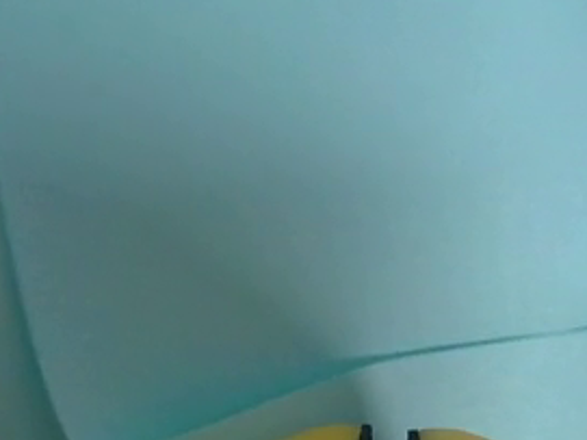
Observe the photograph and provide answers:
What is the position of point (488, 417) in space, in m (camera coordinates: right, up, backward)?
(0.025, -0.025, -0.107)

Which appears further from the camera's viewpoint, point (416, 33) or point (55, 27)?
point (416, 33)

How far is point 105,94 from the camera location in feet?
0.277

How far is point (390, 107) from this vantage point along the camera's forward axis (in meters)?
0.100

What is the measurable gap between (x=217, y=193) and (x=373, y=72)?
0.024m

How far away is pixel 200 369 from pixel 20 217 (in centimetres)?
2.4

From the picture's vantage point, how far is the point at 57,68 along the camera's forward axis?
0.269 feet

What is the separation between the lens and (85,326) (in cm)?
8.5

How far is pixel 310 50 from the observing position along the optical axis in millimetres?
95

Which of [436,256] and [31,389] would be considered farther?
[436,256]

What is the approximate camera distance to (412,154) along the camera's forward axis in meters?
0.102

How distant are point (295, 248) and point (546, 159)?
40 millimetres

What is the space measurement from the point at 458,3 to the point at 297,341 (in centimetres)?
4.7

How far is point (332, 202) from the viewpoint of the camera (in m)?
0.097

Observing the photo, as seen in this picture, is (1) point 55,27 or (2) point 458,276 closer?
(1) point 55,27

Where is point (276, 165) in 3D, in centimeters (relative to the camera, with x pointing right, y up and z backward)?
(-0.2, 0.6, -9.3)

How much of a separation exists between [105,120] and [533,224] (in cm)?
5.8

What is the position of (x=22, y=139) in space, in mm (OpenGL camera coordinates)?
(-25, 8, -81)

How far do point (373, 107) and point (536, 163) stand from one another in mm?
27

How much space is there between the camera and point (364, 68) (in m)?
0.099

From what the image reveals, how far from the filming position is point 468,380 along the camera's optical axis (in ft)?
0.346
